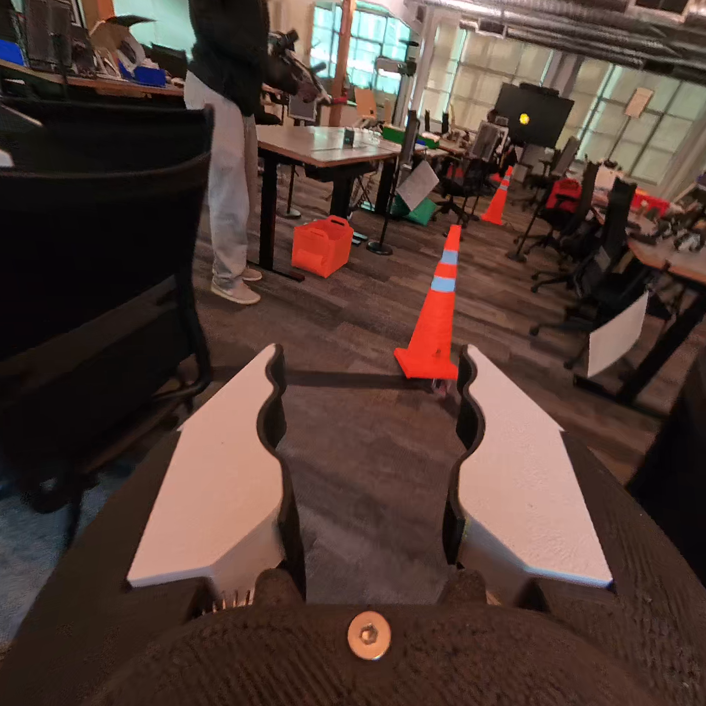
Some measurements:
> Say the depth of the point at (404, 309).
About 2548 millimetres
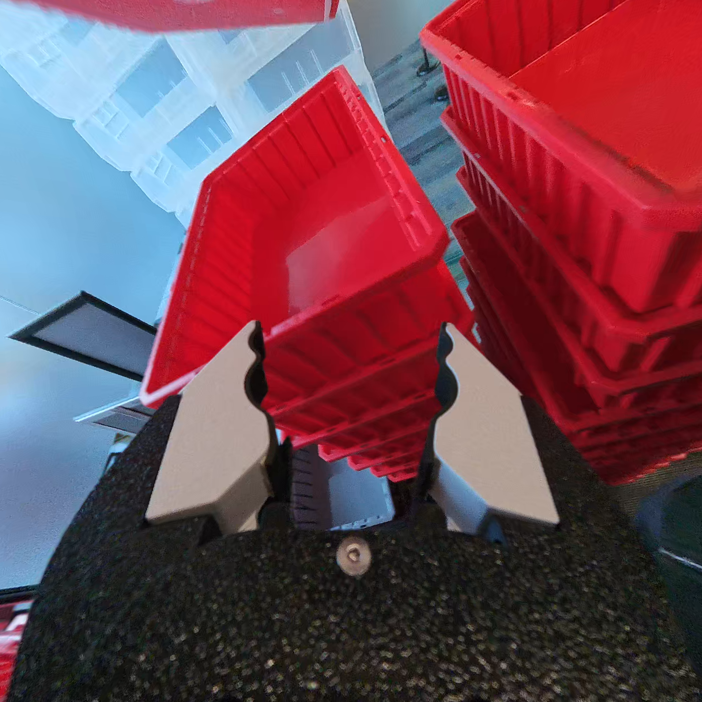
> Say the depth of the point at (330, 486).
About 814 millimetres
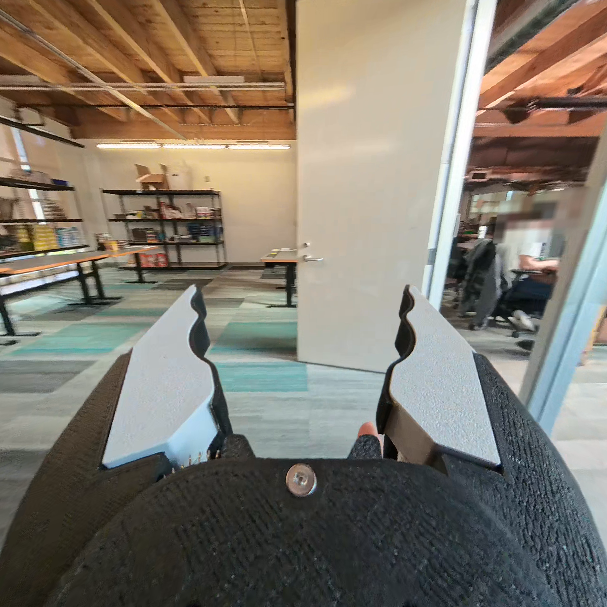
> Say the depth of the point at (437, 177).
About 1558 millimetres
